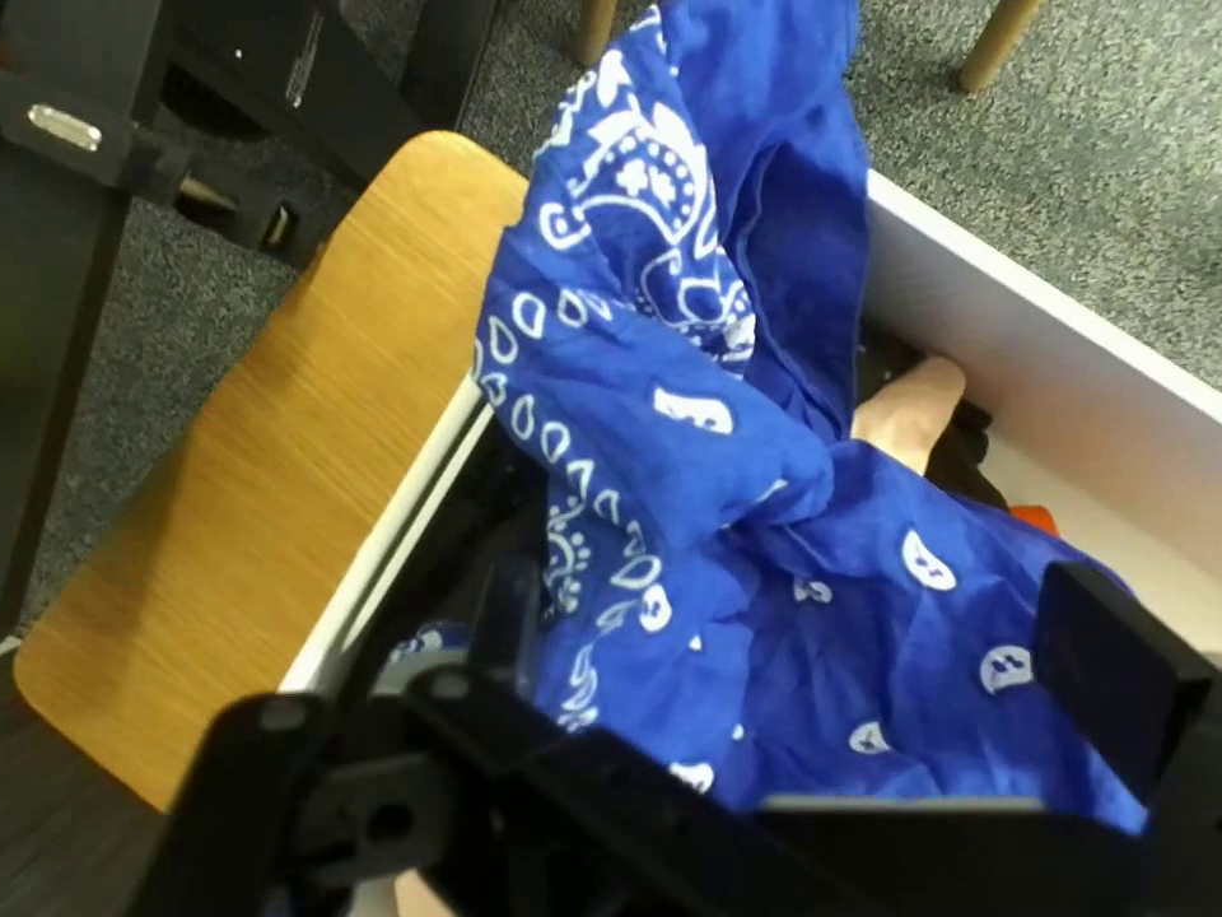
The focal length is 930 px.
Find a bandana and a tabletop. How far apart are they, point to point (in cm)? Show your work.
Bandana: at (815, 548), depth ≈ 25.6 cm
Tabletop: at (293, 471), depth ≈ 39.5 cm
Difference across the image ≈ 19.2 cm
Depth difference = 39.5 - 25.6 = 13.9 cm
Straight-line distance = sqrt(difference across the image^2 + depth difference^2) = sqrt(19.2^2 + 13.9^2) = 23.7 cm
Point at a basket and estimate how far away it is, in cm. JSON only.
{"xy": [1083, 395], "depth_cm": 29.0}
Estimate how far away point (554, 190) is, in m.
0.194
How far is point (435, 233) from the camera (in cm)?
38.6
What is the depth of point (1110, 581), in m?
0.146
